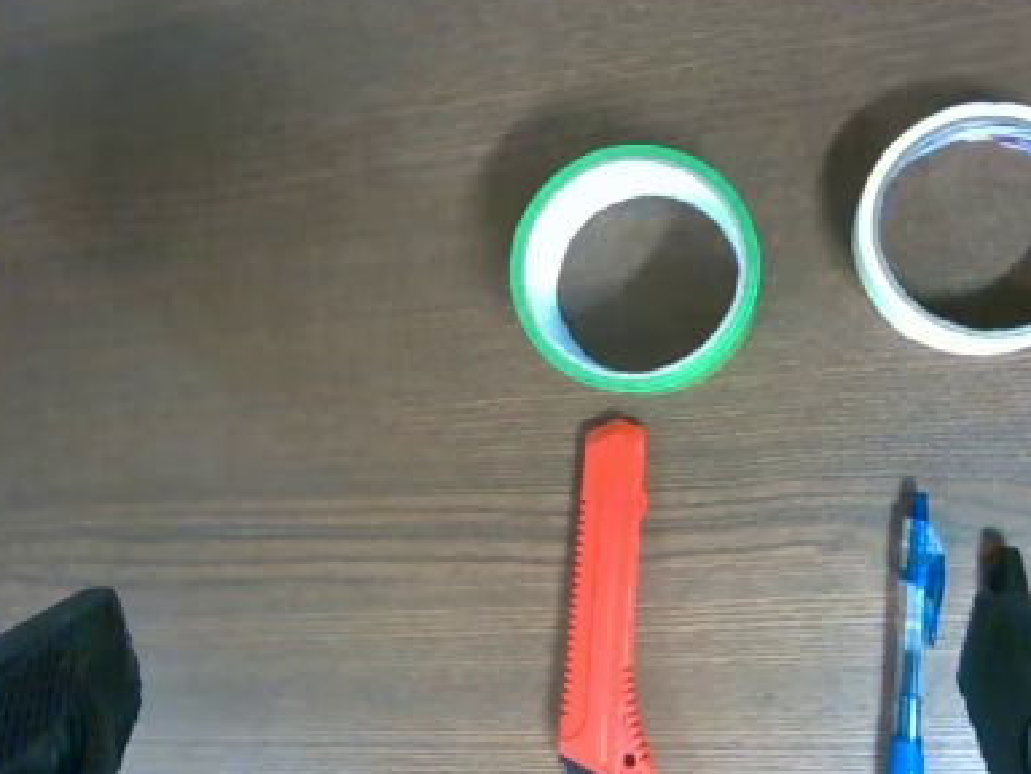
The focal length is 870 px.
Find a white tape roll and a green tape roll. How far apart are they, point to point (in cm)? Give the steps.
White tape roll: pixel (1021, 127), depth ≈ 31.7 cm
Green tape roll: pixel (621, 173), depth ≈ 32.8 cm
Gap across the image ≈ 14.7 cm
Depth gap = 32.8 - 31.7 = 1.1 cm
Straight-line distance = sqrt(gap across the image^2 + depth gap^2) = sqrt(14.7^2 + 1.1^2) = 14.7 cm
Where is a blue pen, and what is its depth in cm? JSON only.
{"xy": [924, 557], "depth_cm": 32.0}
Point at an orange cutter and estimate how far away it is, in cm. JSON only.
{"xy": [602, 743], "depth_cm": 33.2}
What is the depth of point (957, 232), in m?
0.337
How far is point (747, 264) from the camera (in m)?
0.302
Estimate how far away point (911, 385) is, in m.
0.335
